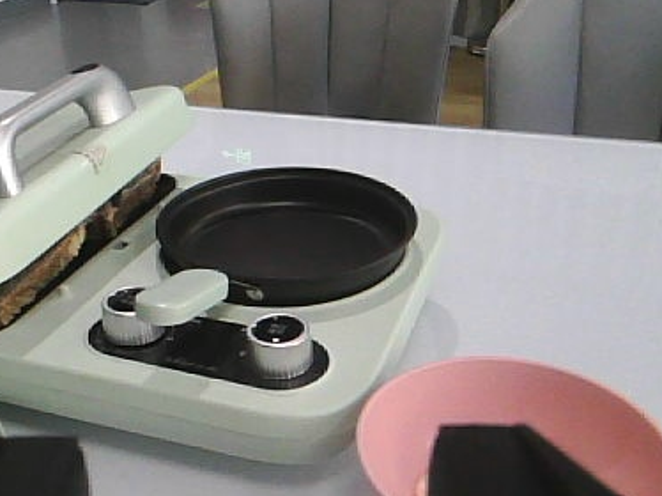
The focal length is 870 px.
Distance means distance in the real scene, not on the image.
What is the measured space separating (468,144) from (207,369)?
511 mm

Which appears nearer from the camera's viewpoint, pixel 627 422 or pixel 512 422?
pixel 627 422

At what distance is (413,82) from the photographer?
176.0 centimetres

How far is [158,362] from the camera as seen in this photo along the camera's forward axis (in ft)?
1.430

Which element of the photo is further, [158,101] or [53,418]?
[158,101]

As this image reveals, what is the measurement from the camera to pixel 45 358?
44.0 cm

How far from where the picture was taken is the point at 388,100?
1818 mm

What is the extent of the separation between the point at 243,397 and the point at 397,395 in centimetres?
7.3

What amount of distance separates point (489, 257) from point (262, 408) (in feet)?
0.998

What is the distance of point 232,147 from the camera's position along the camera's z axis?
875 millimetres

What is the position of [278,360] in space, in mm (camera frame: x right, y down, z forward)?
(-25, 54, 420)

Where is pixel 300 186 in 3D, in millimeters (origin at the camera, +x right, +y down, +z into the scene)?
(-22, -43, 612)

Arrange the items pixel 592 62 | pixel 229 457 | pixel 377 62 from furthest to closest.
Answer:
pixel 377 62
pixel 592 62
pixel 229 457

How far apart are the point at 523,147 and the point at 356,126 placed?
0.170 metres

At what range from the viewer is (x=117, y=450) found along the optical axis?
1.516ft

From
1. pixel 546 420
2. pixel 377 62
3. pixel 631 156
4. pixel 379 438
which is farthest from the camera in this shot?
pixel 377 62

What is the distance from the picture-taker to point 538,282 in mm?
628

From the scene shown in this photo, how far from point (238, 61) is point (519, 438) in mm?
1709

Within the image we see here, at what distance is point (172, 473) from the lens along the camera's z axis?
44.8 centimetres

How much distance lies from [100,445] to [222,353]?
9.2cm

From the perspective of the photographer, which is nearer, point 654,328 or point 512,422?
point 512,422

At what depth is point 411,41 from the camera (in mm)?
1733

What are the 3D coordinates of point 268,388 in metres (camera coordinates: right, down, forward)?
(-0.030, 0.068, 0.417)
